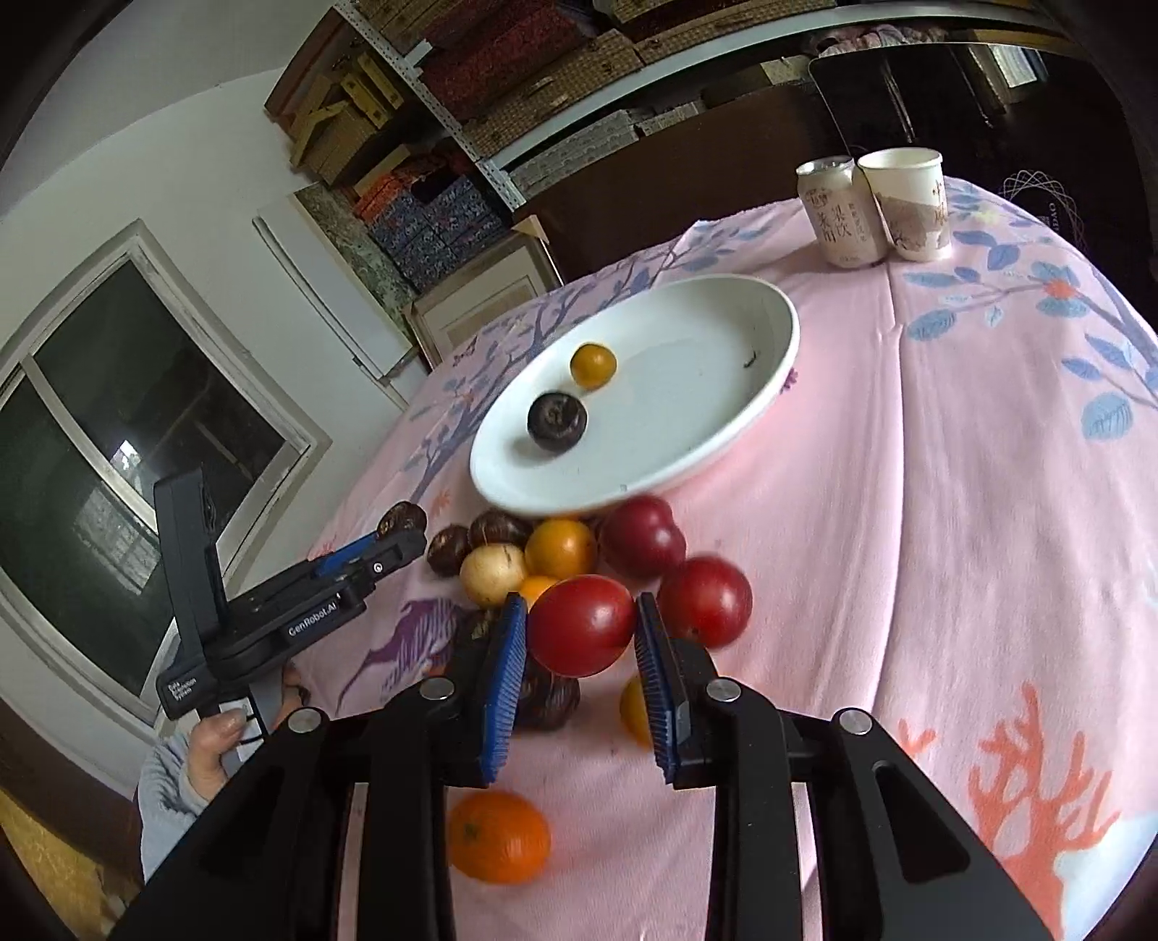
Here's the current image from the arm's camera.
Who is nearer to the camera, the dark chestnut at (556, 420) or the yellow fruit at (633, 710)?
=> the yellow fruit
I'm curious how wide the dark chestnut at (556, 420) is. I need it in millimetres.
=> about 41 millimetres
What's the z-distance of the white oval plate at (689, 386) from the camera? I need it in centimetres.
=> about 29.1 centimetres
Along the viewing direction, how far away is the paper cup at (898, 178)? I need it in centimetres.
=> about 19.3 centimetres
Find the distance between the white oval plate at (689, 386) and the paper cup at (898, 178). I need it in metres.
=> about 0.234 metres
